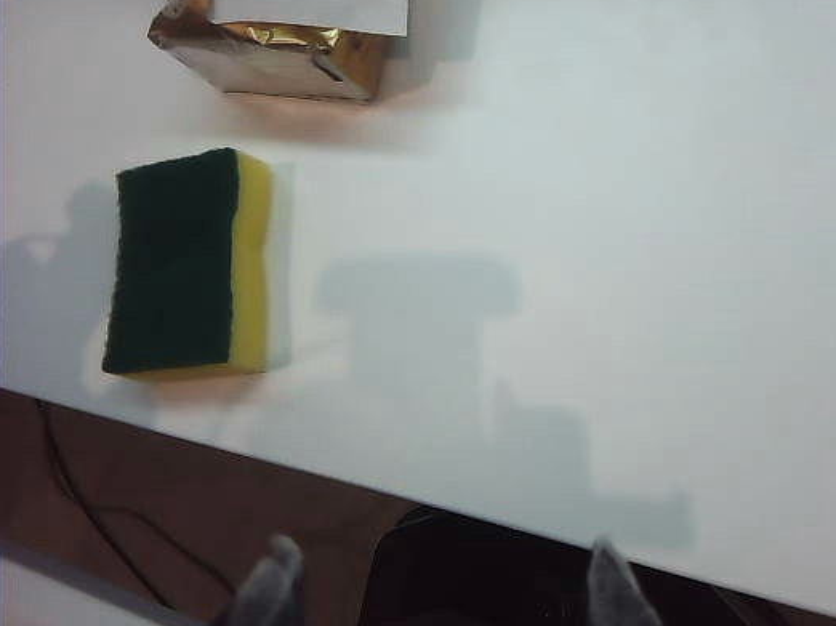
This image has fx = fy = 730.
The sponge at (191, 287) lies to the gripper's left.
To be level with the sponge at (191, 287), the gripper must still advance 21.7 cm.
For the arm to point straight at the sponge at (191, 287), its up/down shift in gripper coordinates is 10.2 cm down.
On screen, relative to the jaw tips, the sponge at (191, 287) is higher.
